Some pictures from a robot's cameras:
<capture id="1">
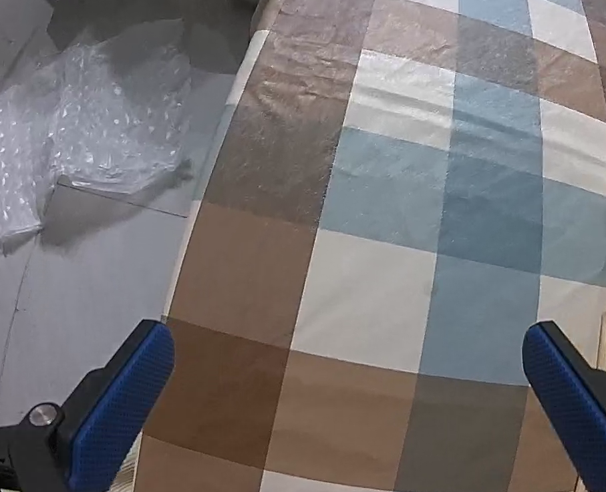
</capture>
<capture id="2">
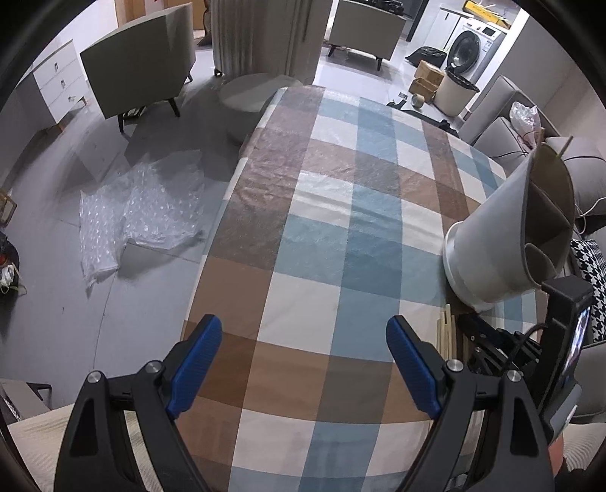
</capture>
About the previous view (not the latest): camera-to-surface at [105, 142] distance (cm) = 58
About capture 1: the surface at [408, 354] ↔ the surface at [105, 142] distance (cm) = 57
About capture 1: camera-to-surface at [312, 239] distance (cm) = 21
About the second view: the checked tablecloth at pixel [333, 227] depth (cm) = 23
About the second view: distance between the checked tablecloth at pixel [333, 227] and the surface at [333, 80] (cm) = 121
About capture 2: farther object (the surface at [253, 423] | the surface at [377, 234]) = surface at [377, 234]
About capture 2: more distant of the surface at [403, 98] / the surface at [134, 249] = surface at [403, 98]
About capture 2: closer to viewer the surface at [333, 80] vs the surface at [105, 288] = surface at [105, 288]
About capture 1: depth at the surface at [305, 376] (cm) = 19
